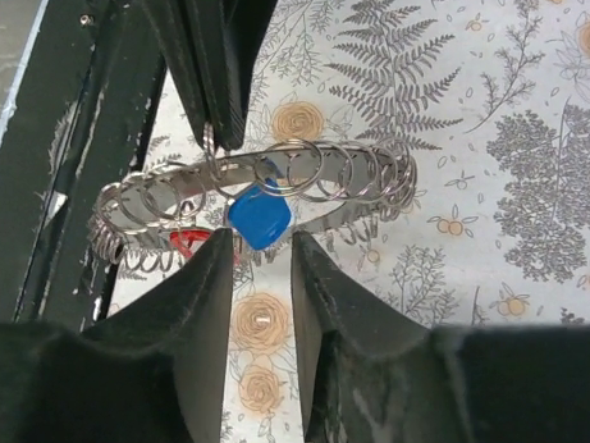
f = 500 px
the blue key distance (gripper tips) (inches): 1
